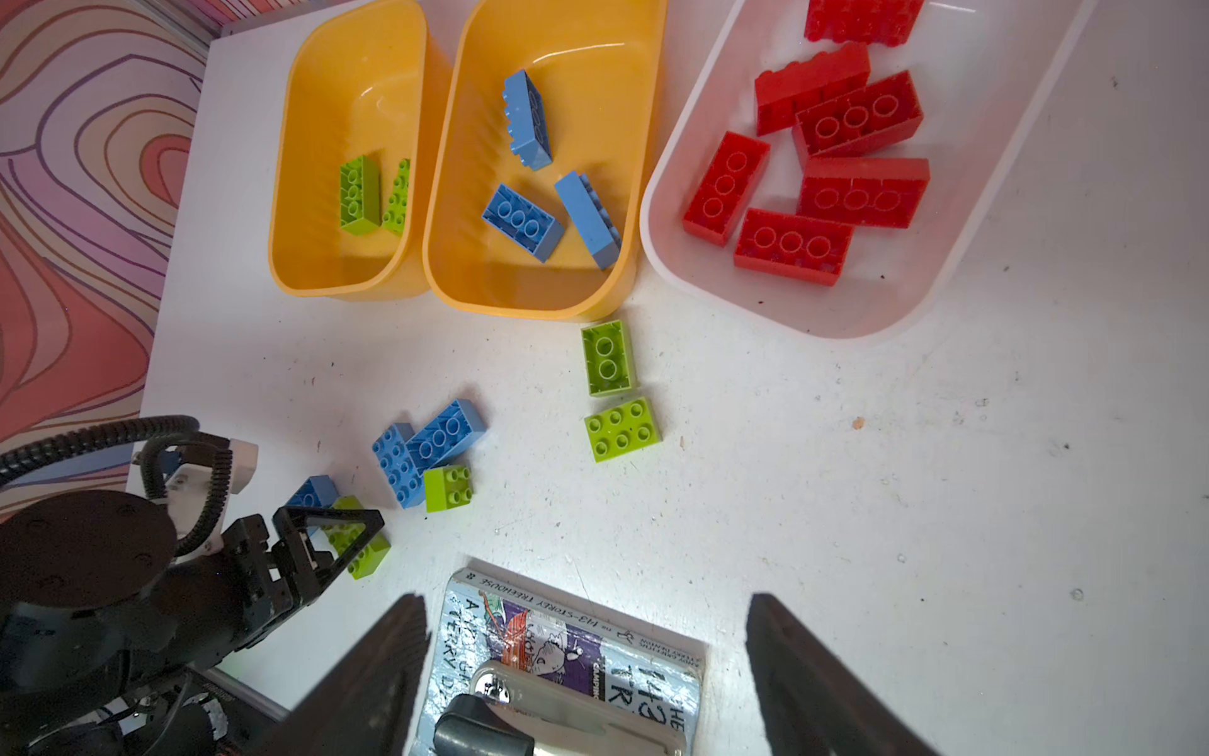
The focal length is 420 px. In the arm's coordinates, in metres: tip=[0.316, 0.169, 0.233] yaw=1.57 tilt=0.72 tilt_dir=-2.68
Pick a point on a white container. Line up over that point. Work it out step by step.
White container: at (984, 53)
Going straight down, the gripper lands at: (689, 502)
Error right in the picture ~ 0.189 m
Error up in the picture ~ 0.256 m
Picture right, in the arm's axes = (cos(yaw), sin(yaw)) = (cos(1.57), sin(1.57)) = (0.001, 1.000)
Picture up, in the arm's axes = (-sin(yaw), cos(yaw)) = (-1.000, 0.001)
Move = error right * picture right + error up * picture up = 0.189 * (0.001, 1.000) + 0.256 * (-1.000, 0.001) = (-0.256, 0.189) m
New position = tip + move = (0.316, 0.169) + (-0.256, 0.189) = (0.060, 0.358) m
Length of the move = sqrt((-0.256)**2 + 0.189**2) = 0.318 m
Lined up already (within 0.02 m)? 0.318 >= 0.02, so no
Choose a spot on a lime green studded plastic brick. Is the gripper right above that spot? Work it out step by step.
Lime green studded plastic brick: at (623, 429)
Going straight down, the gripper lands at: (689, 502)
Error right in the picture ~ -0.041 m
Error up in the picture ~ 0.048 m
Picture right, in the arm's axes = (cos(yaw), sin(yaw)) = (cos(1.57), sin(1.57)) = (0.001, 1.000)
Picture up, in the arm's axes = (-sin(yaw), cos(yaw)) = (-1.000, 0.001)
Move = error right * picture right + error up * picture up = -0.041 * (0.001, 1.000) + 0.048 * (-1.000, 0.001) = (-0.048, -0.041) m
New position = tip + move = (0.316, 0.169) + (-0.048, -0.041) = (0.268, 0.128) m
Length of the move = sqrt((-0.048)**2 + (-0.041)**2) = 0.063 m
Lined up (within 0.02 m)? 0.063 >= 0.02, so no
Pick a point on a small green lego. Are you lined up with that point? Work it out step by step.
Small green lego: at (606, 339)
Going straight down, the gripper lands at: (689, 502)
Error right in the picture ~ -0.052 m
Error up in the picture ~ 0.109 m
Picture right, in the arm's axes = (cos(yaw), sin(yaw)) = (cos(1.57), sin(1.57)) = (0.001, 1.000)
Picture up, in the arm's axes = (-sin(yaw), cos(yaw)) = (-1.000, 0.001)
Move = error right * picture right + error up * picture up = -0.052 * (0.001, 1.000) + 0.109 * (-1.000, 0.001) = (-0.109, -0.052) m
New position = tip + move = (0.316, 0.169) + (-0.109, -0.052) = (0.207, 0.117) m
Length of the move = sqrt((-0.109)**2 + (-0.052)**2) = 0.121 m
Lined up (within 0.02 m)? 0.121 >= 0.02, so no
